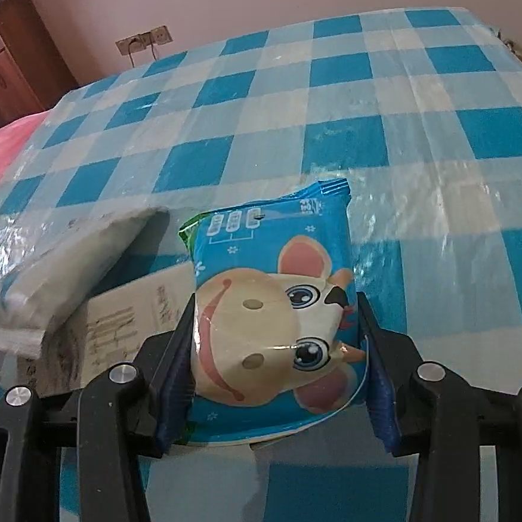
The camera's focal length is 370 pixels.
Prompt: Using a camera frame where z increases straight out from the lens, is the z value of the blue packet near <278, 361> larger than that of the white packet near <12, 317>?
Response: no

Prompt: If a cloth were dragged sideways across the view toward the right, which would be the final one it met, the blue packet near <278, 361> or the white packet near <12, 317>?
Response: the blue packet

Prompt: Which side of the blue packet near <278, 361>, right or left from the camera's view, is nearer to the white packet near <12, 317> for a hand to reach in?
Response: left

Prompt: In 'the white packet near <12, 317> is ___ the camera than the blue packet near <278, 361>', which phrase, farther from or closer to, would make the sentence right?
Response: farther from

